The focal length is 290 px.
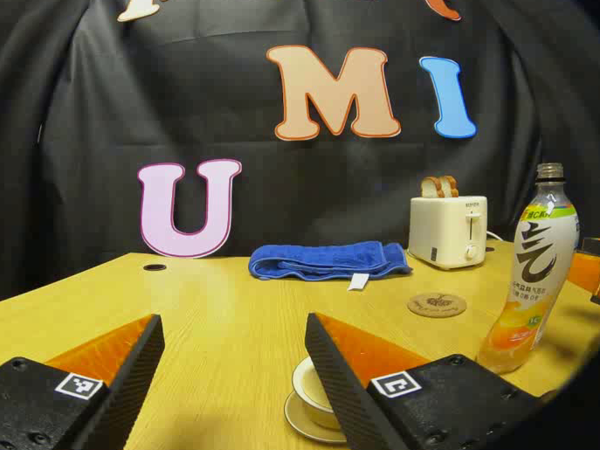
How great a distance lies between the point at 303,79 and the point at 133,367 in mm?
765

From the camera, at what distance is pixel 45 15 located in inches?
12.78

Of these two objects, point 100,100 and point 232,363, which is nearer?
point 232,363

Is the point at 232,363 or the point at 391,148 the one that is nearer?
the point at 232,363

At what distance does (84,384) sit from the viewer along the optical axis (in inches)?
2.17

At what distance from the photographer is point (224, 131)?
0.67 m

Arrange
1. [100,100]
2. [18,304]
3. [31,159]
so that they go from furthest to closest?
[100,100] → [31,159] → [18,304]

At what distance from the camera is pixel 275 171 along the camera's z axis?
0.69m

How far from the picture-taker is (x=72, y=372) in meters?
0.06

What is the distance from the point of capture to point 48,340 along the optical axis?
172 mm

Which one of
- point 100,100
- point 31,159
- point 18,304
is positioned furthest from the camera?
point 100,100

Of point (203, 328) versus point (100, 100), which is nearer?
point (203, 328)

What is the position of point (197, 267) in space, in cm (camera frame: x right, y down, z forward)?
(-21.3, 10.8, 56.2)

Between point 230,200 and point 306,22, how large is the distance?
2.162ft

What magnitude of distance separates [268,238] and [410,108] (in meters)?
0.56

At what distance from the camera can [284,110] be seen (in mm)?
670

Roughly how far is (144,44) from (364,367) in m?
1.02

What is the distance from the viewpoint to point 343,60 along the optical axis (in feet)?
2.17

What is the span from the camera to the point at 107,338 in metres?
0.10

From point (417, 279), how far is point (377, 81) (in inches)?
22.94

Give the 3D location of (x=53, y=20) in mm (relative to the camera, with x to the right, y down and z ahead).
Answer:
(-721, -724, 368)

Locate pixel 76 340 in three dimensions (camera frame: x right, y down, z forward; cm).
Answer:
(-21.1, 14.5, 19.3)

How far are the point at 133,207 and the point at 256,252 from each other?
0.39 metres
